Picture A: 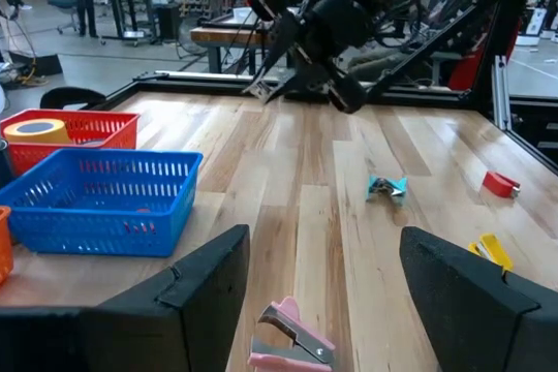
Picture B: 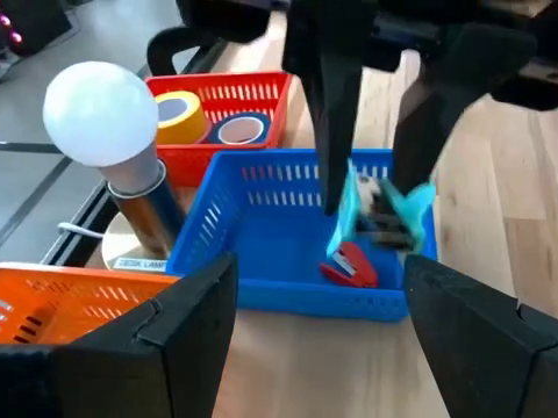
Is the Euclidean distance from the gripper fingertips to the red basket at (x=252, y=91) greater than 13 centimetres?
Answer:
yes
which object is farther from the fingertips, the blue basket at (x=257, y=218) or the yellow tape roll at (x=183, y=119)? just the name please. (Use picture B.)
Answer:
the yellow tape roll
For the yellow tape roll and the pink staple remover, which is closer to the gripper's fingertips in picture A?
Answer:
the pink staple remover
